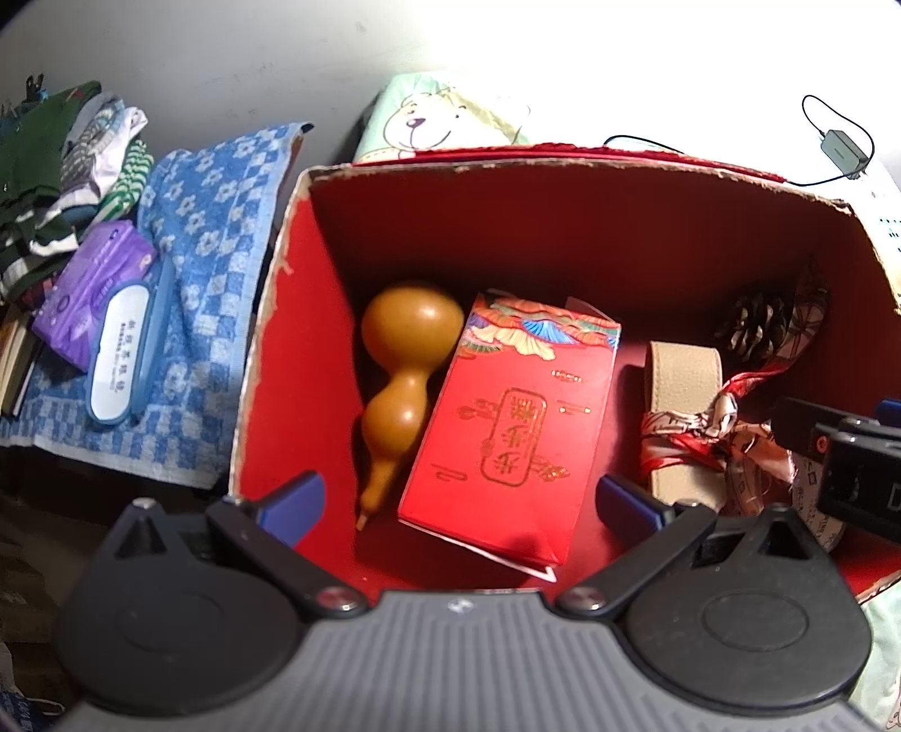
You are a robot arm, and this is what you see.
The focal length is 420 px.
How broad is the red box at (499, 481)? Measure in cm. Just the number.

7.8

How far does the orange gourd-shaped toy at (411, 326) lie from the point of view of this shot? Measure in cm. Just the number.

21.0

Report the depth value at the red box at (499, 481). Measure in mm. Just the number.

183

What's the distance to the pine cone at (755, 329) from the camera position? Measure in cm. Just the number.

21.0

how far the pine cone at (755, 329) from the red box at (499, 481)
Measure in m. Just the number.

0.181

